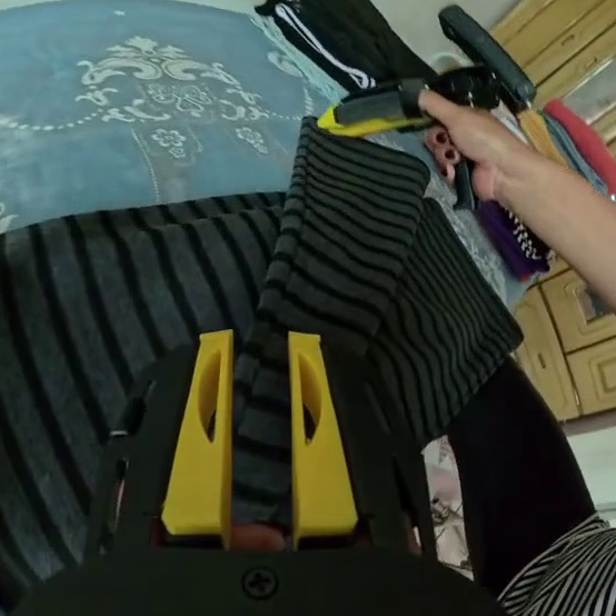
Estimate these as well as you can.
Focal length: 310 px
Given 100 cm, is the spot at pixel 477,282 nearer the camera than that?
Yes

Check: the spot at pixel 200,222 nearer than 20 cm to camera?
No

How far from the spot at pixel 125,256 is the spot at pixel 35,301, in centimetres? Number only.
7.5

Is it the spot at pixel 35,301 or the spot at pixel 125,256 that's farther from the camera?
spot at pixel 125,256

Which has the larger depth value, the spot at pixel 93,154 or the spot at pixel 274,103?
spot at pixel 274,103

